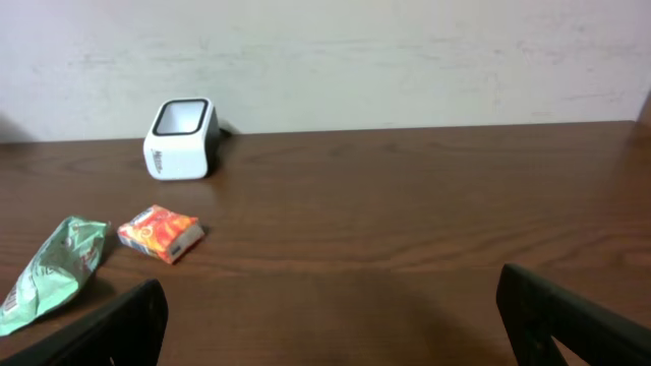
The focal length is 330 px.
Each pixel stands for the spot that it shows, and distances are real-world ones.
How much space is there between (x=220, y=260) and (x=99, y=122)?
0.458 meters

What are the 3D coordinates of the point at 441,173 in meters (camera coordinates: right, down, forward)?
(0.169, -0.012, 0.466)

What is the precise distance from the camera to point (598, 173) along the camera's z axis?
45.0 centimetres

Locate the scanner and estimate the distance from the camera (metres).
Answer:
(184, 138), 0.458 metres

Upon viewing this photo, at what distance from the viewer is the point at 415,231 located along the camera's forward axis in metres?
0.363

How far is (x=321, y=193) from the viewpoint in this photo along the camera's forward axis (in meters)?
0.436

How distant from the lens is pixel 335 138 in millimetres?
584

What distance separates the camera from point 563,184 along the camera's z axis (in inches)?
16.91

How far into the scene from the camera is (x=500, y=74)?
1.818ft

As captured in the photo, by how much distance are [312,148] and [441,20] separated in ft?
0.937

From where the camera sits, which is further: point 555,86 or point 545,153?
point 555,86

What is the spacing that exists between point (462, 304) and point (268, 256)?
0.617 feet

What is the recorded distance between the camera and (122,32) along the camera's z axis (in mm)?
530

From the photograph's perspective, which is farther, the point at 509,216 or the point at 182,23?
the point at 182,23

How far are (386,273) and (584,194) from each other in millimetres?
291

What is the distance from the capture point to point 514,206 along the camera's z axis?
1.290 ft

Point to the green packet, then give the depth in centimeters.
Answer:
(51, 268), 27.8 centimeters

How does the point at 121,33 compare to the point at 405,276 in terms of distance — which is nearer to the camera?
the point at 405,276

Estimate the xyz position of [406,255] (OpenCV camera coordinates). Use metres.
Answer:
(0.085, 0.075, 0.333)
